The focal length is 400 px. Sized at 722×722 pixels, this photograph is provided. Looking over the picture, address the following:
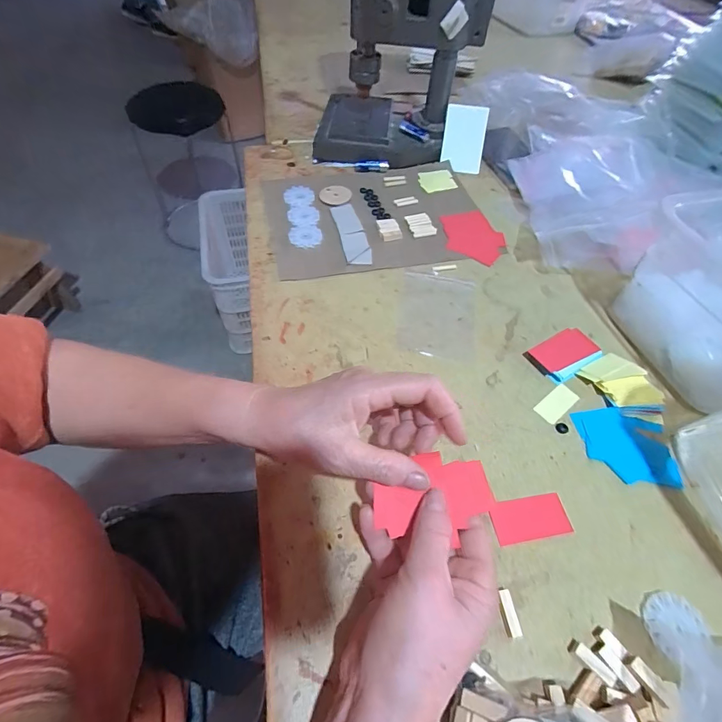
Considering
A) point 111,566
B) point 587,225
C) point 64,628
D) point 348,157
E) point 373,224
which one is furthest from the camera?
point 348,157

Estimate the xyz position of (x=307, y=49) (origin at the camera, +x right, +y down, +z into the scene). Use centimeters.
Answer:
(-11.8, -68.6, 87.1)

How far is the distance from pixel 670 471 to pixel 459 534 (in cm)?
21.5

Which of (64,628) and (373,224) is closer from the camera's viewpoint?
(64,628)

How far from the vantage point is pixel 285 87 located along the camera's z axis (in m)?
0.75

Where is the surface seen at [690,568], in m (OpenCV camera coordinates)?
(0.238, 0.150, 0.286)

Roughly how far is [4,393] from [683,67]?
939mm

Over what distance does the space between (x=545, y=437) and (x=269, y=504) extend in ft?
0.79

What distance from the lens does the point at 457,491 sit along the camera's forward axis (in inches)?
10.10

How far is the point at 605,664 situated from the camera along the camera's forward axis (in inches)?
9.64

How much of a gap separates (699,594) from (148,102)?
1.56m

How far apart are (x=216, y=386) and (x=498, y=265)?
35.6 cm

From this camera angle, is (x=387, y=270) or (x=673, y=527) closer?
(x=673, y=527)

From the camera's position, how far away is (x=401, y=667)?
0.18m

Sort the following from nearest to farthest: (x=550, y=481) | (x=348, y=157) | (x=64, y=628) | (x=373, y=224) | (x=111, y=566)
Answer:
(x=64, y=628)
(x=111, y=566)
(x=550, y=481)
(x=373, y=224)
(x=348, y=157)

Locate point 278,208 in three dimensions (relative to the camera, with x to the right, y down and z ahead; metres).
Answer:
(-0.107, -0.199, 0.517)

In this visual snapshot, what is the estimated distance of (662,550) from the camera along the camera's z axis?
292mm

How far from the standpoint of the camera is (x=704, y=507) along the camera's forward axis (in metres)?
0.31

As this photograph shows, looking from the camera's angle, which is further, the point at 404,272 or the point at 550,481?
the point at 404,272

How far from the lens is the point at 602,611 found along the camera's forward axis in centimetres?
26.8

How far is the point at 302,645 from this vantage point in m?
0.25

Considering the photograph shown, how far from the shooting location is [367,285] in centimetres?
44.6

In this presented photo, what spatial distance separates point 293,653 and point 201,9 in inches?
88.47
